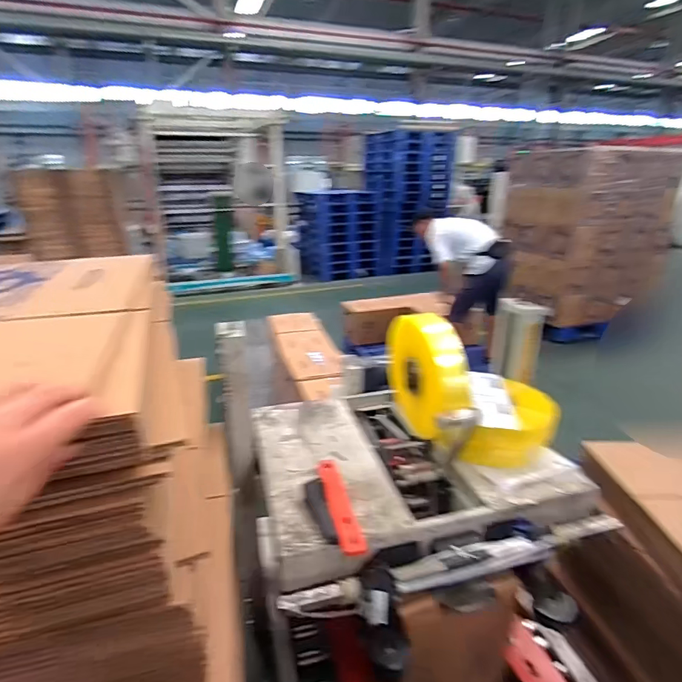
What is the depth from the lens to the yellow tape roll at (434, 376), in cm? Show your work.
Edge pixels: (421, 313), (431, 440)
Real size across the view ≈ 26.9 cm
Size in the image = √((431 - 421)² + (440 - 313)²) = 127 px
Focal length ≈ 450 px
Depth = focal length · real size / size in the image = 450 · 26.9 / 127 = 95.3 cm
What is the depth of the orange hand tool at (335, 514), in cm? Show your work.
Edge pixels: (320, 461), (357, 555)
Real size across the view ≈ 20.6 cm
Size in the image = √((357 - 320)² + (555 - 461)²) = 101 px
Depth = focal length · real size / size in the image = 450 · 20.6 / 101 = 91.8 cm
